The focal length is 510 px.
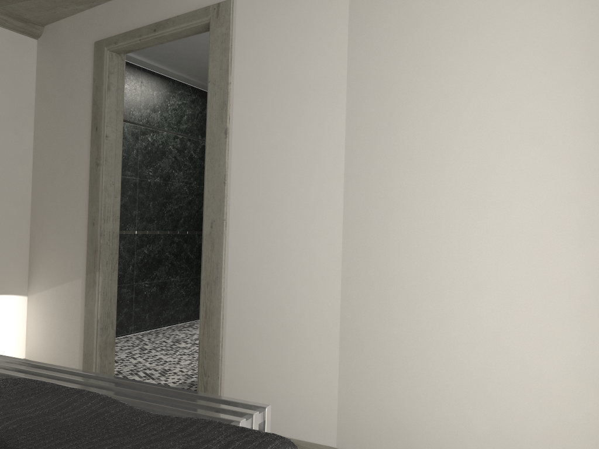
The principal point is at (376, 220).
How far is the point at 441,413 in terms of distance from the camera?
2.39 m

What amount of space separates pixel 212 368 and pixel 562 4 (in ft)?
8.71

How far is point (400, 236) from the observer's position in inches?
99.8

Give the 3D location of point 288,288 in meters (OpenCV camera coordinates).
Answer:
(-0.49, 0.38, 2.84)

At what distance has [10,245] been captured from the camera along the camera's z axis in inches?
164

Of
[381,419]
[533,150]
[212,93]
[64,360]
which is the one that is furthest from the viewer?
[64,360]

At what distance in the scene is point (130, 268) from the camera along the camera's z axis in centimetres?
527

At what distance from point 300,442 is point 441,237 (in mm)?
1374

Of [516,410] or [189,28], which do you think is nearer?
[516,410]

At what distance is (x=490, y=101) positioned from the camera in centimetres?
230

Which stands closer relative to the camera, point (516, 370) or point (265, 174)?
point (516, 370)

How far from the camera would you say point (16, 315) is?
4221mm

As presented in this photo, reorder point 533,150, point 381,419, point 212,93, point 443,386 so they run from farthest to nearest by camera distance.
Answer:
point 212,93 > point 381,419 > point 443,386 > point 533,150

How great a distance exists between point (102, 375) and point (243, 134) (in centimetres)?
150

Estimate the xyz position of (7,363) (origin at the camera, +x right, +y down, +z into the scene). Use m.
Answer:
(-1.55, 0.60, 2.15)

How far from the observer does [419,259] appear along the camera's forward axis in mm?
2474

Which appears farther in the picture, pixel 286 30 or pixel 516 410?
pixel 286 30

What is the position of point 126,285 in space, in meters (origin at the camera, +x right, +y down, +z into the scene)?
(-2.56, 0.66, 5.22)

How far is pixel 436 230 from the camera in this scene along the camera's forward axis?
2.43 m

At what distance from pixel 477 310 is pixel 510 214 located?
17.9 inches

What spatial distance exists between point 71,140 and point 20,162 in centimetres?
63

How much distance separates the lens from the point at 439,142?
95.8 inches

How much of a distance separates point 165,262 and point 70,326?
182cm
